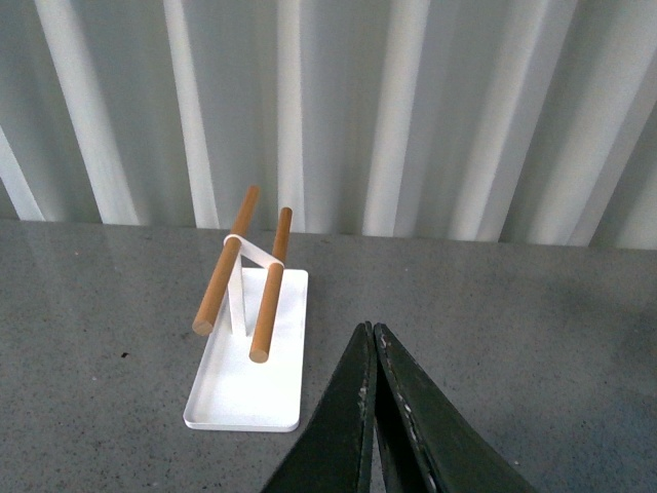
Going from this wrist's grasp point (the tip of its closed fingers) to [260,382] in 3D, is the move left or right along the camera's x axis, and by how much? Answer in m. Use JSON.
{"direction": "left", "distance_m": 0.079}

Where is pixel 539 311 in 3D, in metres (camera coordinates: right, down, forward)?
(0.286, 0.080, 0.551)

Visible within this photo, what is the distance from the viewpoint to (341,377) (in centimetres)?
7.7

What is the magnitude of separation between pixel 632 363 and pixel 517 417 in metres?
0.190

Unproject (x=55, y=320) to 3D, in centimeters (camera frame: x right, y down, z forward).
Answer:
(-32.6, 8.1, 48.6)

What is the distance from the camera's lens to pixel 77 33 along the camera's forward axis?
522 millimetres

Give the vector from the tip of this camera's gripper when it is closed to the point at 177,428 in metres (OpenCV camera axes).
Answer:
(-0.149, 0.141, 0.275)

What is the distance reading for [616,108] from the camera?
1.887ft

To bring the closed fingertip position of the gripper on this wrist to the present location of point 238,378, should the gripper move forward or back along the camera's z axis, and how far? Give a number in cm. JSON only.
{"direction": "forward", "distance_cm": 32.2}

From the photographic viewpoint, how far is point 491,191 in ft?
2.138

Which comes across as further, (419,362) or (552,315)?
(552,315)

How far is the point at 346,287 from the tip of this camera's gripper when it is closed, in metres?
0.473

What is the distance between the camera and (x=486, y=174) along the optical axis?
64.3cm

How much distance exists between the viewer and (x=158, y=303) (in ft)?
1.717

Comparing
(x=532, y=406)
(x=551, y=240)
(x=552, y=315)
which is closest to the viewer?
(x=532, y=406)

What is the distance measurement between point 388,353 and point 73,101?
0.655 metres

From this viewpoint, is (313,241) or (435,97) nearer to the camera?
(435,97)

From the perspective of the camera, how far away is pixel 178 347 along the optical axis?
46.0 centimetres

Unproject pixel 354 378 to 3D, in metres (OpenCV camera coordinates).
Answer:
(0.005, 0.023, 0.076)

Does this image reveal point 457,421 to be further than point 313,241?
No

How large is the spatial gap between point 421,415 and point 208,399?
0.378 m

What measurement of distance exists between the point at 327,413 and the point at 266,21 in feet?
1.902

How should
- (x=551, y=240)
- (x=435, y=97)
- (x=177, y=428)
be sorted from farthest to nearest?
(x=551, y=240), (x=435, y=97), (x=177, y=428)

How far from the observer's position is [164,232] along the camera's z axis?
0.672 metres

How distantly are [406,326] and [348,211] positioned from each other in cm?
26.5

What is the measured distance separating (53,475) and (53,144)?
1.698 feet

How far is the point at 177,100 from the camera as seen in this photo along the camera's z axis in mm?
597
